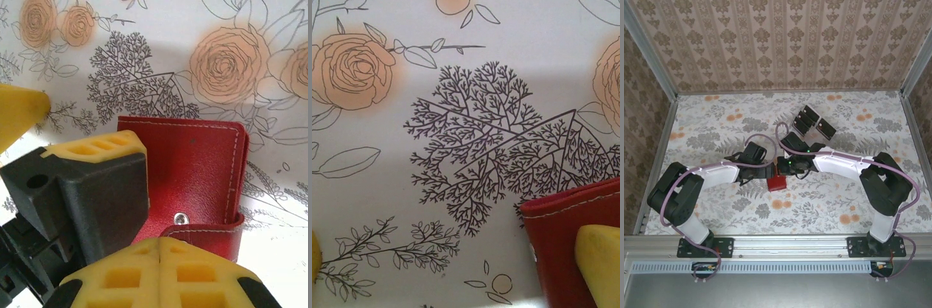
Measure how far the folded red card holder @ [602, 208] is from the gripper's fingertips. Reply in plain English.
Close to 4.9 cm.
